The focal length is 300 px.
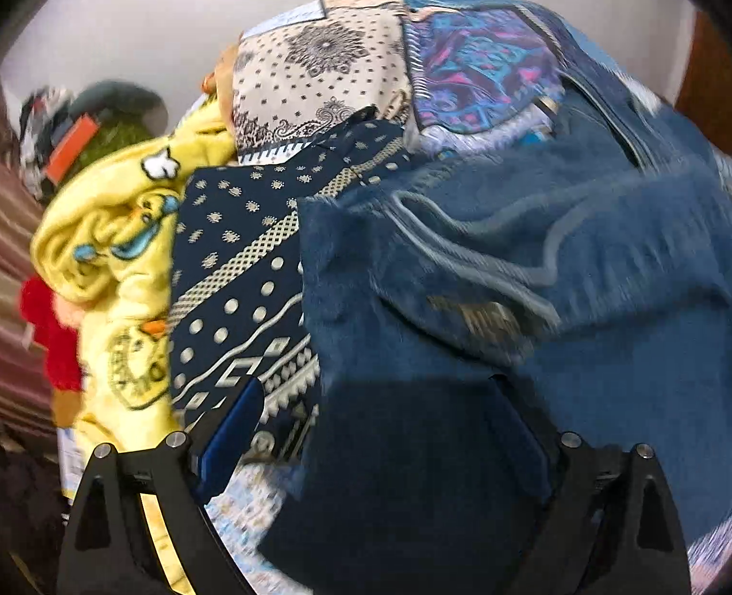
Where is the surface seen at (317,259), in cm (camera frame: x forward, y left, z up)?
(13.1, 2.2, 1.7)

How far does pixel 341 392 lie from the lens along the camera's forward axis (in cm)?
12.1

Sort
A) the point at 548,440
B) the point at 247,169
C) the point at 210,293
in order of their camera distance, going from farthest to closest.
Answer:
the point at 247,169
the point at 210,293
the point at 548,440

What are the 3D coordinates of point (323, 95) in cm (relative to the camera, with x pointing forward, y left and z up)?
(28.2, 5.0, 23.3)

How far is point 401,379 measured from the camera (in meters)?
0.118

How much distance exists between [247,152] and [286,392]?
0.864 feet

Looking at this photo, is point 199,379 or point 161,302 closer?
point 199,379

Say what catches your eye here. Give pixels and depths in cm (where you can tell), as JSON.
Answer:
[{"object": "yellow cloth", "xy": [112, 258]}, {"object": "dark spotted cloth", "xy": [238, 276], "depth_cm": 17.5}]

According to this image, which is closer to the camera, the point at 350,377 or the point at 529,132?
the point at 350,377

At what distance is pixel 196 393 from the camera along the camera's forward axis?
144mm

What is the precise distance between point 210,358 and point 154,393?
0.250ft

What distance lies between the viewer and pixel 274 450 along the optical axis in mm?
137

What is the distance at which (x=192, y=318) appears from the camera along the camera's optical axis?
16.2 centimetres

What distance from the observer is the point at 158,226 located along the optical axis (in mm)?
193

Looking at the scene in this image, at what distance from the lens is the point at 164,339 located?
18.5 centimetres

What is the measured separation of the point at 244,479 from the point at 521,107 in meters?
0.367

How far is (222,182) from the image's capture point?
0.687ft

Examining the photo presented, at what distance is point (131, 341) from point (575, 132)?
0.351 m
